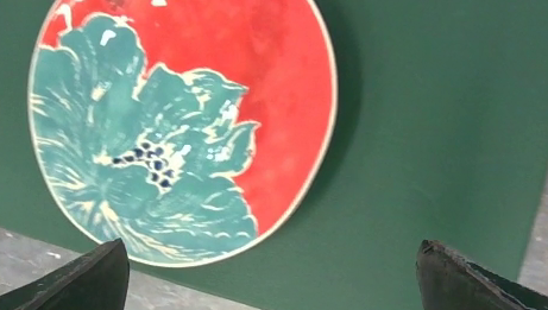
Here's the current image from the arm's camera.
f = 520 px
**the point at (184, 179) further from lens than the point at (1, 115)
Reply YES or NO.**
NO

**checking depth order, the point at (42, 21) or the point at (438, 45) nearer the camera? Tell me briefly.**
The nearer one is the point at (438, 45).

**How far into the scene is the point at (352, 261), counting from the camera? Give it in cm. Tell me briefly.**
32.0 cm from the camera.

